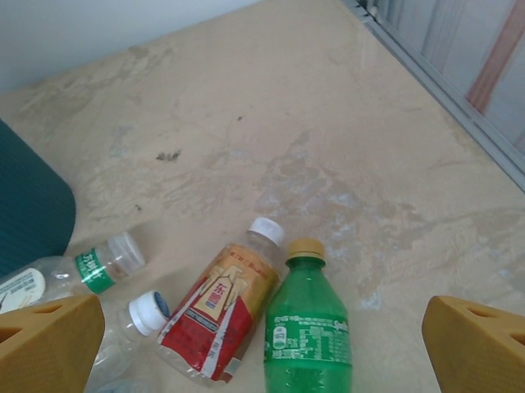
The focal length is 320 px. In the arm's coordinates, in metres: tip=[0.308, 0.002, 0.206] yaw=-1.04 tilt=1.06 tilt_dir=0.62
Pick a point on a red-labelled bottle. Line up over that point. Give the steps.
Red-labelled bottle: pixel (225, 307)
Going straight down, the gripper lands at: (299, 362)
Offset right in the picture ~ -0.051 m
Offset up in the picture ~ 0.036 m
Picture right, in the arm's axes = (cos(yaw), sin(yaw)) = (cos(-1.04), sin(-1.04)) = (0.506, -0.862)
Picture up, in the arm's axes = (-sin(yaw), cos(yaw)) = (0.862, 0.506)
Move = offset right * picture right + offset up * picture up = -0.051 * (0.506, -0.862) + 0.036 * (0.862, 0.506) = (0.005, 0.062) m
Goal = tip + move = (0.308, 0.002) + (0.005, 0.062) = (0.313, 0.064) m
Distance to move = sqrt(0.005**2 + 0.062**2) = 0.062 m
Lined up to begin with (within 0.02 m)? 0.062 >= 0.02, so no
